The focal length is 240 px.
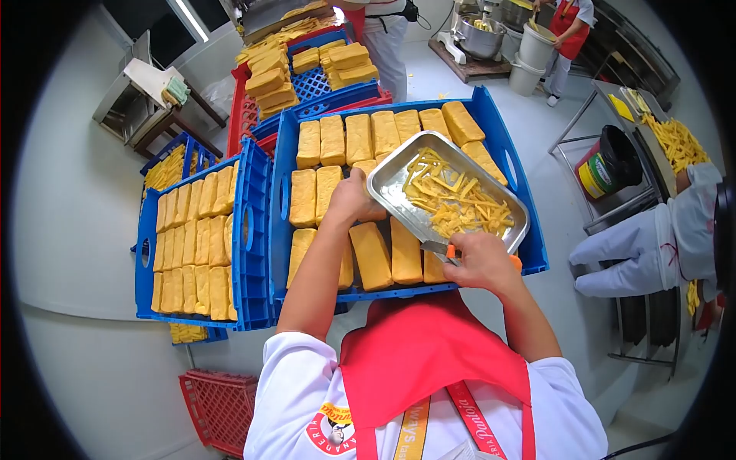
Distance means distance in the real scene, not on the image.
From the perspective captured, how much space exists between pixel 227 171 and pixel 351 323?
104.0 centimetres

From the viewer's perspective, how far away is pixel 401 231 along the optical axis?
0.474 m

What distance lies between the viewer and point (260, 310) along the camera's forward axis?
1.682 feet

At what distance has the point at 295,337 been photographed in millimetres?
278

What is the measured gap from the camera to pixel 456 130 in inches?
20.94

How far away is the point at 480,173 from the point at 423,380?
1.355 feet

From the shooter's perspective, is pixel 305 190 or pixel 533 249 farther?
pixel 305 190

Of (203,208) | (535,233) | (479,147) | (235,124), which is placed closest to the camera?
(535,233)

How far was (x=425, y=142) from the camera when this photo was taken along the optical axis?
480mm

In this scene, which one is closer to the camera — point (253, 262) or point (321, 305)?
point (321, 305)

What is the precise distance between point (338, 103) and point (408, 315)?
727 millimetres

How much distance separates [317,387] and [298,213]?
37.1 cm

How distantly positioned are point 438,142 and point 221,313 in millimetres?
649

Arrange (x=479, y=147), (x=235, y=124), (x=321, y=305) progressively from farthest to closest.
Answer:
(x=235, y=124) → (x=479, y=147) → (x=321, y=305)

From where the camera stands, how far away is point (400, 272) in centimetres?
44.5

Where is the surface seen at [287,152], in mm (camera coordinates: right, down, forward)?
(-213, -208, 527)

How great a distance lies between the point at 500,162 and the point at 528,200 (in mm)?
144

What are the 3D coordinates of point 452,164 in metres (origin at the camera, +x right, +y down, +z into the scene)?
(0.172, -0.158, 0.476)

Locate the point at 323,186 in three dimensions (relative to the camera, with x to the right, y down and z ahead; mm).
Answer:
(-114, -113, 518)

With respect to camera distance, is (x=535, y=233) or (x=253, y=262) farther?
(x=253, y=262)

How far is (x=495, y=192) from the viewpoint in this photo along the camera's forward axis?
1.486 ft

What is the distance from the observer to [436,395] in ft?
0.699

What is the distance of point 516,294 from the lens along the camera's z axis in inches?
11.71
